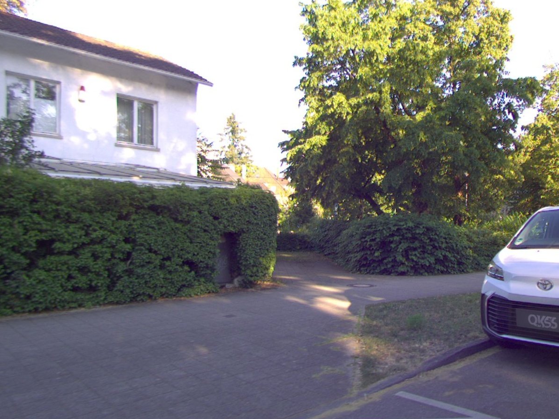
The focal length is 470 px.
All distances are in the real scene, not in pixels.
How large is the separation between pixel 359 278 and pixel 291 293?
11.8 feet

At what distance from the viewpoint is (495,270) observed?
17.9 feet

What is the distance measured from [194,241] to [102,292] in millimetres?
2005

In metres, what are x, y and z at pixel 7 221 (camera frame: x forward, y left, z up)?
(8.22, 4.38, -0.20)

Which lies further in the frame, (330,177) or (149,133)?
(330,177)

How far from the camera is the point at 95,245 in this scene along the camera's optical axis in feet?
29.7

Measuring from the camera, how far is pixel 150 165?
14586 mm

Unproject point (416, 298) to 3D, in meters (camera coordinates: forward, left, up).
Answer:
(9.30, -2.83, -1.76)

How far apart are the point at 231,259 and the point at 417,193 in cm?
1138

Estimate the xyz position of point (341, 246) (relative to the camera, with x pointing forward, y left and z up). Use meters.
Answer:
(19.40, -2.67, -1.48)

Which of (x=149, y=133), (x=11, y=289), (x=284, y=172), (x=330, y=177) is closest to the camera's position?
(x=11, y=289)

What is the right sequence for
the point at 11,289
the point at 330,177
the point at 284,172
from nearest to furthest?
the point at 11,289 < the point at 330,177 < the point at 284,172

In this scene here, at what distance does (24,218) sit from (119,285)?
1933 millimetres

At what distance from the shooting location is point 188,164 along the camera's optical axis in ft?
53.8

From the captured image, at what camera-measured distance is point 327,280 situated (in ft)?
41.7

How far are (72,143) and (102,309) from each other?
23.7 feet

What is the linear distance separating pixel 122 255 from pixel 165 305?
2.12m

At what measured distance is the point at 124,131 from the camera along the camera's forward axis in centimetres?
1564

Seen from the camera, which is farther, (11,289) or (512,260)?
(11,289)

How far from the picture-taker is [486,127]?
17.8 metres

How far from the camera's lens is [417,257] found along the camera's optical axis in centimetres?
1476

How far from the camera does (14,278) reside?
8.34m
